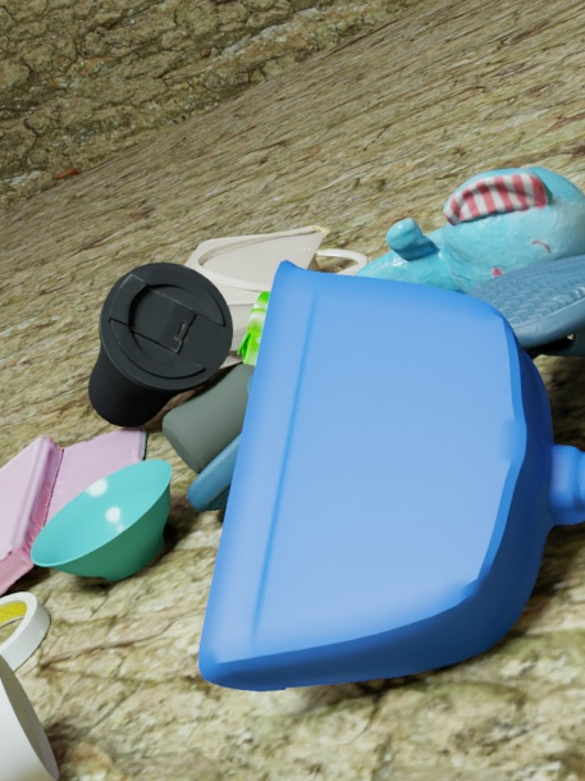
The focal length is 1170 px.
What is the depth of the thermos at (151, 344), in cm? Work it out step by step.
Edge pixels: (147, 264), (147, 423)
True span across the line of sight: about 13.7 cm
Apparent span = 423 - 264 = 159 px
Distance = focal length * true span / apparent span = 1170 * 13.7 / 159 = 100.8 cm
